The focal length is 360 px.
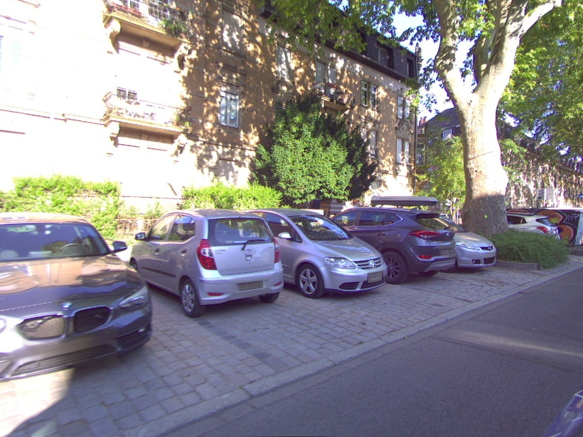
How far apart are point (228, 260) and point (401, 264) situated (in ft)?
13.5

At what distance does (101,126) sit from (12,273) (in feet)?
42.4

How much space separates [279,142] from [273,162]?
1070 millimetres

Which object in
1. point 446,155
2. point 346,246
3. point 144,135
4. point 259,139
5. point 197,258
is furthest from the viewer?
point 446,155

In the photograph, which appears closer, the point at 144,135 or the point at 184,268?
the point at 184,268

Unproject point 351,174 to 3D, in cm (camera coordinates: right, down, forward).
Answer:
(308, -216, 1837)

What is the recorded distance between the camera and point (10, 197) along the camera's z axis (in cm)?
1032

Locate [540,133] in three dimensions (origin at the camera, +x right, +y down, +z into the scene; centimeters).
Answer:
(2632, -868, 3788)

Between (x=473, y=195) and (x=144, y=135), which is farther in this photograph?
(x=144, y=135)

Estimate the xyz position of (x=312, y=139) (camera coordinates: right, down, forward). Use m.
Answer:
(0.99, -3.54, 16.76)

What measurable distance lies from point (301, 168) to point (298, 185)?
3.48 feet

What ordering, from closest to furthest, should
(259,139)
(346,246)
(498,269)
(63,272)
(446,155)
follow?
(63,272)
(346,246)
(498,269)
(259,139)
(446,155)

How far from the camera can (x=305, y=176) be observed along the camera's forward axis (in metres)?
16.9

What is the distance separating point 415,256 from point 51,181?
415 inches

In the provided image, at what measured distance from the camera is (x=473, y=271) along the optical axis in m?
9.50

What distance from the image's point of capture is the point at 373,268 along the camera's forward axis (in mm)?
6454

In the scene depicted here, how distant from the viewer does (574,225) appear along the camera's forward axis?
1561 centimetres

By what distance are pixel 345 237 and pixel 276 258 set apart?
177cm

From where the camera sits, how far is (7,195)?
10278mm

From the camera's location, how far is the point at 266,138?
67.0ft

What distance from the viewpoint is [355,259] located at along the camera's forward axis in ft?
20.8

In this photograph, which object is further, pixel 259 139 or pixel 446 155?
pixel 446 155

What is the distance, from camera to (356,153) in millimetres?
18517
